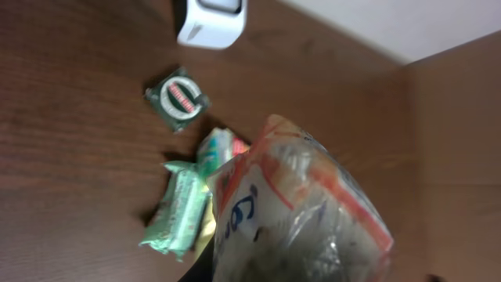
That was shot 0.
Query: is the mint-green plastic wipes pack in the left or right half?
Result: left
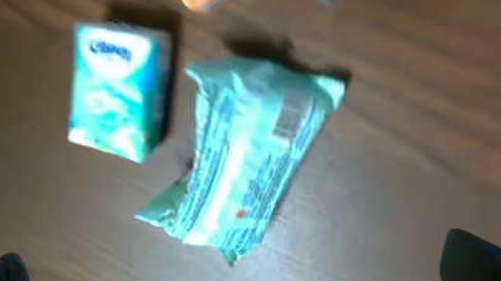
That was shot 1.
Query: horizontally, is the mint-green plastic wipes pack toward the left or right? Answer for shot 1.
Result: left
